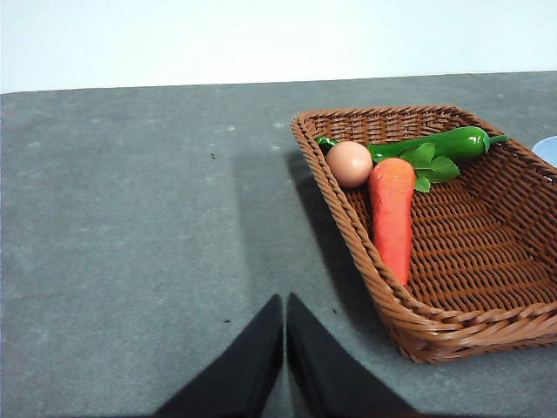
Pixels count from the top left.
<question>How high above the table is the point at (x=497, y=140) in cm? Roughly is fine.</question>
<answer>Its height is 6 centimetres.</answer>
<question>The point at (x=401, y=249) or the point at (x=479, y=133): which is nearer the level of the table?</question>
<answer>The point at (x=401, y=249) is lower.</answer>
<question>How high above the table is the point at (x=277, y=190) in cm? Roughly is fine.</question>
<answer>It's 0 centimetres up.</answer>
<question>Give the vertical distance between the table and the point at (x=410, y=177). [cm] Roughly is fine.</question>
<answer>It's 5 centimetres up.</answer>
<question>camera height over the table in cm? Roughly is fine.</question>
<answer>It's 21 centimetres up.</answer>
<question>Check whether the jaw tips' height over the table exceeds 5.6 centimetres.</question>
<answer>Yes</answer>
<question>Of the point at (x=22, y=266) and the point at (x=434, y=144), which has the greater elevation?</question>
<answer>The point at (x=434, y=144) is higher.</answer>
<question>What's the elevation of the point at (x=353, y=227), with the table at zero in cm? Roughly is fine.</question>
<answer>Its height is 6 centimetres.</answer>
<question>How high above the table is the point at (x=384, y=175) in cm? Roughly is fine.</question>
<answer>Its height is 5 centimetres.</answer>
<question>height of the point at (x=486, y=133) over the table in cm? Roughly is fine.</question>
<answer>It's 6 centimetres up.</answer>
